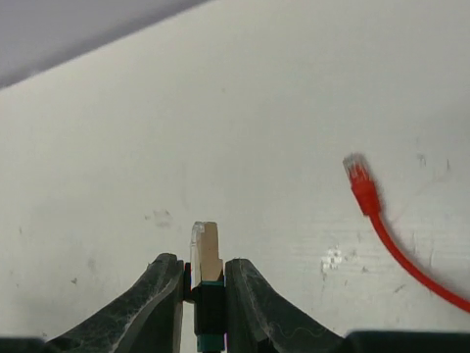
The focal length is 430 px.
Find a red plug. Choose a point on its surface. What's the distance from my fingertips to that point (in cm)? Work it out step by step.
Where the fingertips would meet: pixel (203, 265), depth ≈ 14.9 cm
Red plug: pixel (363, 188), depth ≈ 28.2 cm
Ahead = object depth - fingertip depth = 28.2 - 14.9 = 13.3 cm
Right of the fingertips ≈ 10.4 cm
Down from the fingertips ≈ -3.4 cm
Total distance = √(ahead² + right² + down²) = √(13.3² + 10.4² + (-3.4)²) = 17.2 cm
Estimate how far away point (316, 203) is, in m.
0.309
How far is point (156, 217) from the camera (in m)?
0.418
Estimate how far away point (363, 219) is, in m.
0.285
